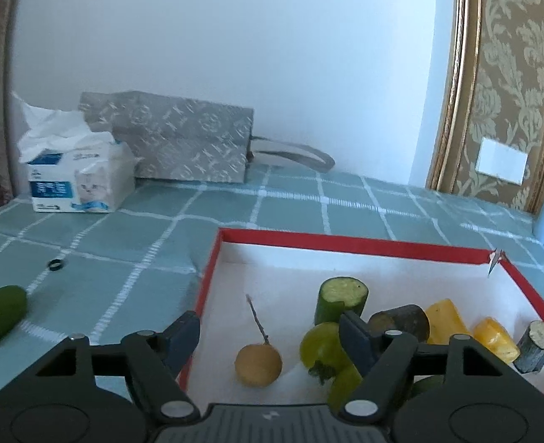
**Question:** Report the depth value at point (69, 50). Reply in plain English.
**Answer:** I'd say 0.657 metres.

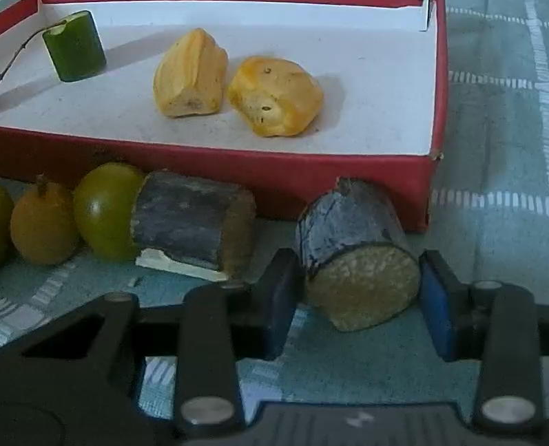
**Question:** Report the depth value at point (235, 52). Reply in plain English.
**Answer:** I'd say 0.305 metres.

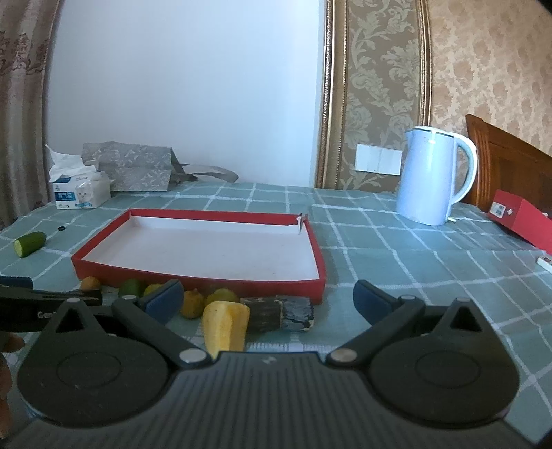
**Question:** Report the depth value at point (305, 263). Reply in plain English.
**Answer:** I'd say 0.360 metres.

